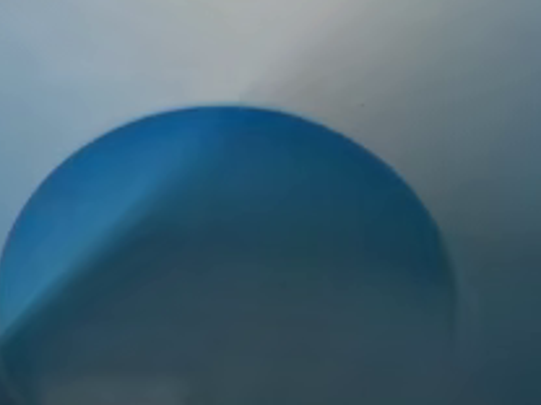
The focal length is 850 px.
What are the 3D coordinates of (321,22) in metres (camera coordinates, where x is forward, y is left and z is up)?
(0.069, -0.004, 0.015)

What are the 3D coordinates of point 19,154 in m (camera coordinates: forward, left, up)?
(0.074, 0.022, 0.004)

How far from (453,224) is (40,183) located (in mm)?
37

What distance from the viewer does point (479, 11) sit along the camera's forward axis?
0.069 meters

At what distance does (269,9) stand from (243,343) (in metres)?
0.032

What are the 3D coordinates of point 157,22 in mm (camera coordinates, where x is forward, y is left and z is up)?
(69, 9, 15)

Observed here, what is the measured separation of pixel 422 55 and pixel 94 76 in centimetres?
2.8

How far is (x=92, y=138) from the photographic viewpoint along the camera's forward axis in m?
0.073

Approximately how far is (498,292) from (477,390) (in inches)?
0.43

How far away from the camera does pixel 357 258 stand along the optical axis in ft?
0.255

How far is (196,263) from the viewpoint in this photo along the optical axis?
0.078 meters

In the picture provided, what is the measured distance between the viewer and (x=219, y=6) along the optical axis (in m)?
0.069

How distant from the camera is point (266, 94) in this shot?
72 millimetres

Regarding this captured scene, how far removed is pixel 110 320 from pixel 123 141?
0.018 meters

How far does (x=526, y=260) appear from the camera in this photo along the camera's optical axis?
0.256ft

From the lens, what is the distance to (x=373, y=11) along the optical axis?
6.9cm

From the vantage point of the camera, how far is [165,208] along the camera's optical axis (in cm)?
7.6
